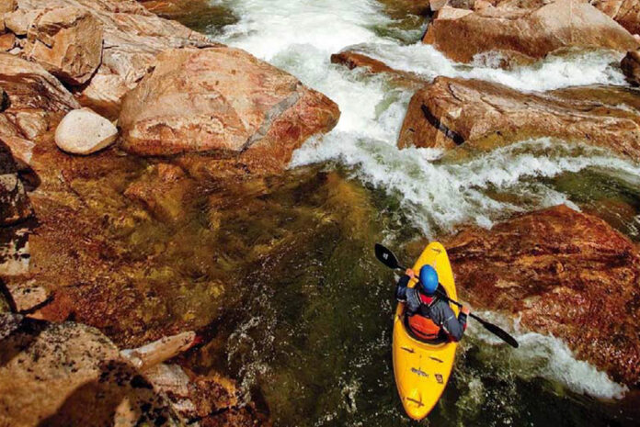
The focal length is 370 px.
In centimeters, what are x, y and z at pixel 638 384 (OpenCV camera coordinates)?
(330, 177, 386)

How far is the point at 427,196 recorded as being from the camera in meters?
6.25

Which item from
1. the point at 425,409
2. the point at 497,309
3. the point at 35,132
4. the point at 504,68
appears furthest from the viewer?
the point at 504,68

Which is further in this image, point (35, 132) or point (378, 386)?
point (35, 132)

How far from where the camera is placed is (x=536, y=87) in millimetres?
9000

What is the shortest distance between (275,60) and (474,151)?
21.6ft

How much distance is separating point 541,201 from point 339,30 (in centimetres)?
954

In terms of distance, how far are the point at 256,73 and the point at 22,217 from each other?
4483 mm

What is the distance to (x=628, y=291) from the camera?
4.35 meters

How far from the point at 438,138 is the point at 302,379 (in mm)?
4972

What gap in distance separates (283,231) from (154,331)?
2.21 m

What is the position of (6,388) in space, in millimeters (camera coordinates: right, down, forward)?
(-2212, 1241, 2633)

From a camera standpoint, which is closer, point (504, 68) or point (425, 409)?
point (425, 409)

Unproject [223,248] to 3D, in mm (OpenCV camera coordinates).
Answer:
(-1347, 490, 5223)

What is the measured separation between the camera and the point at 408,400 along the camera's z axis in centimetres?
368

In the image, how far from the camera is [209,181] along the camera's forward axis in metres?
6.18

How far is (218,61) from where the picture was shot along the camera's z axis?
7.06m

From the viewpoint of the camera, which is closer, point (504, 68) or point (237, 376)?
point (237, 376)

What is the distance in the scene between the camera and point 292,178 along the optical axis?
6.55 meters

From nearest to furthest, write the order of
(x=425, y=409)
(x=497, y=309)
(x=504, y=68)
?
(x=425, y=409) < (x=497, y=309) < (x=504, y=68)

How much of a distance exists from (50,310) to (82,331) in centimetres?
112

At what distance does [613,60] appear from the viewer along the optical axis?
9.49 m

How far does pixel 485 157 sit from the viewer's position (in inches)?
265
